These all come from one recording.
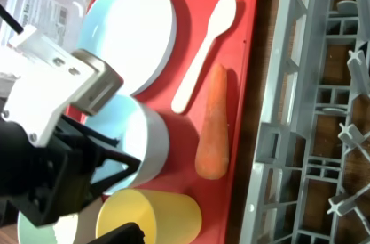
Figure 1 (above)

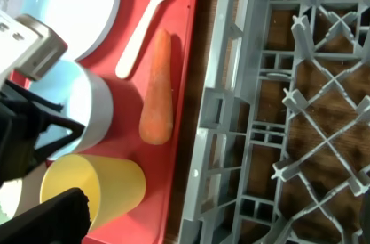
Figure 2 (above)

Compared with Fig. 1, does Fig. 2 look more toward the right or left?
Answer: Right
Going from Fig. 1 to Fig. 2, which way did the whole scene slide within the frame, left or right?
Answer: Left
